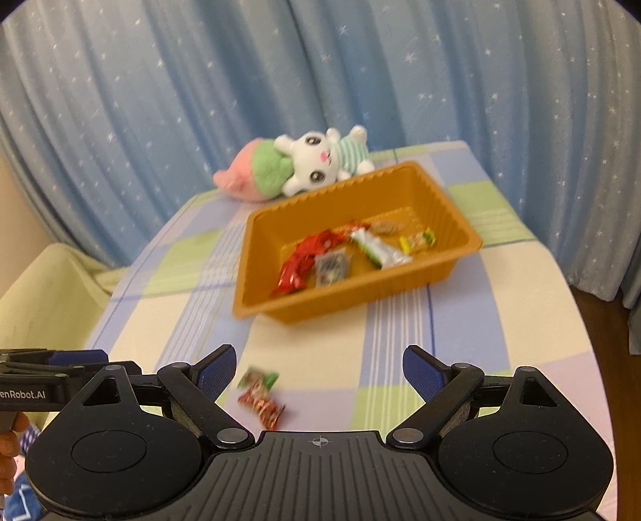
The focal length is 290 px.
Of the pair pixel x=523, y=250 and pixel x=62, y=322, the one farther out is pixel x=62, y=322.
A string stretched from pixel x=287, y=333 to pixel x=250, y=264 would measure 3.9 inches.
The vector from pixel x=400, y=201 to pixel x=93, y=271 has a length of 57.1 inches.
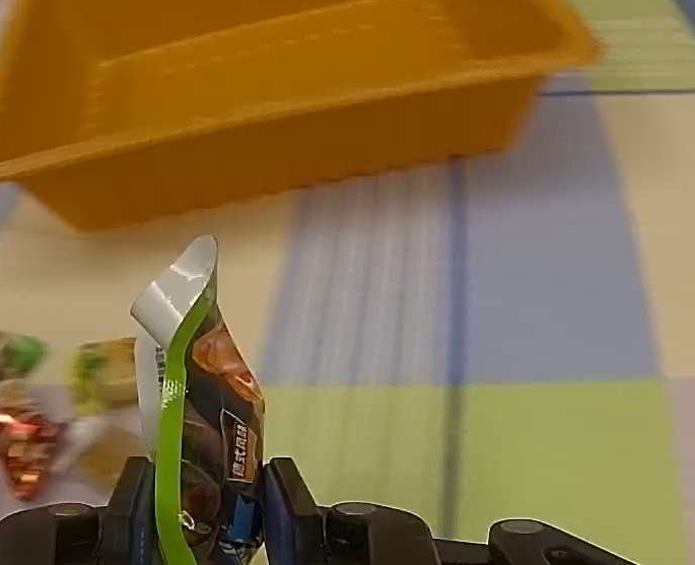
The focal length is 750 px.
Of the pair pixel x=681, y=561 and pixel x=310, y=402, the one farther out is pixel x=310, y=402.
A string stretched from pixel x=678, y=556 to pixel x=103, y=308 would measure 9.4 inches.
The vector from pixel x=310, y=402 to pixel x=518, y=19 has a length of 8.0 inches.
